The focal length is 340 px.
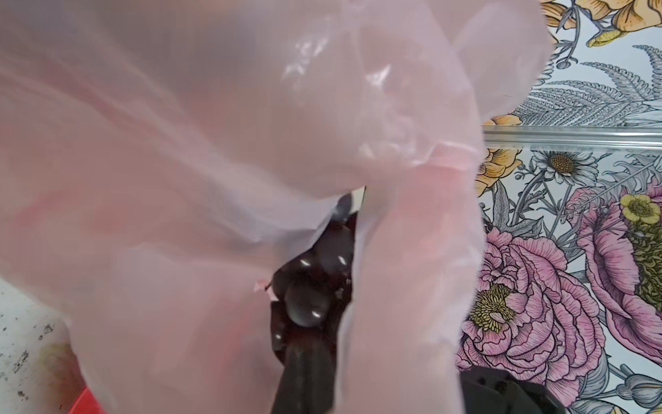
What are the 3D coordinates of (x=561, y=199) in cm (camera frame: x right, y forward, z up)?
(50.5, 78.8, 1.9)

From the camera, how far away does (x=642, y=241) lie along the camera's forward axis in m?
0.722

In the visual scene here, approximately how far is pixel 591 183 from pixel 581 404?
0.407m

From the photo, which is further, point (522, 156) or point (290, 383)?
point (522, 156)

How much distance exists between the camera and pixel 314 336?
0.096 metres

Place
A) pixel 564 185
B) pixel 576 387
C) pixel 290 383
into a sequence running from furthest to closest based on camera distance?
pixel 564 185 → pixel 576 387 → pixel 290 383

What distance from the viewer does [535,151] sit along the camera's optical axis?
830mm

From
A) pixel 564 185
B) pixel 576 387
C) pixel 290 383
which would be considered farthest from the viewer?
pixel 564 185

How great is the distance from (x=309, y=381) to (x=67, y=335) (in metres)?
0.263

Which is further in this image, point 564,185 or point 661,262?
point 564,185

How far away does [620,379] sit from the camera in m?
0.684

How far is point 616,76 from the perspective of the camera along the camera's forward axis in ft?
2.023

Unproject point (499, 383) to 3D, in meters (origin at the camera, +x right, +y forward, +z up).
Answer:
(0.082, 0.180, -0.079)

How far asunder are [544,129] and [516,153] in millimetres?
76

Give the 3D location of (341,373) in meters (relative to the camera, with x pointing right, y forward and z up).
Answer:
(0.002, 0.071, -0.031)

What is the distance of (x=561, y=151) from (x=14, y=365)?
38.16 inches

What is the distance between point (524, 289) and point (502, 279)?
44 millimetres

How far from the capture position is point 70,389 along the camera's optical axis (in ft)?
0.853

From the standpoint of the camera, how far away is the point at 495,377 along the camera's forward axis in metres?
0.196

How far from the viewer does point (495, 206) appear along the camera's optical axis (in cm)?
83.0

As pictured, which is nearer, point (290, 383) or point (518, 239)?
point (290, 383)

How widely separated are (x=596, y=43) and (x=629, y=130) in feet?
0.957

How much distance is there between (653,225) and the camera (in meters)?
0.722
